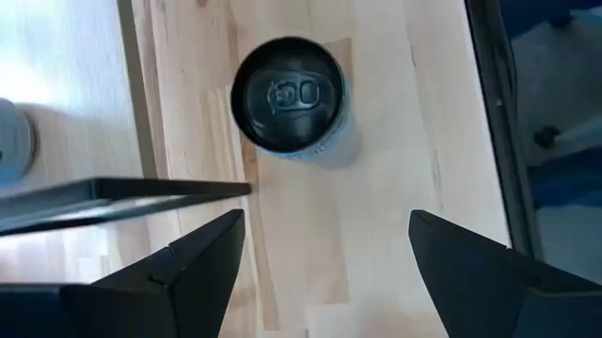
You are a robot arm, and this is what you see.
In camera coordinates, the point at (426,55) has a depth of 11 in.
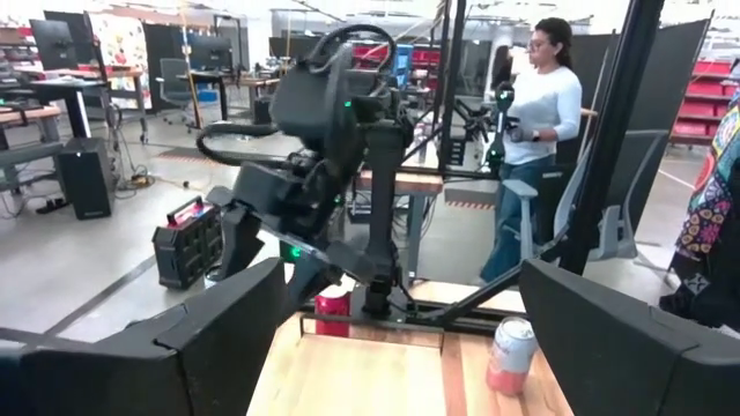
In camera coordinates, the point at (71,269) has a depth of 95 in.
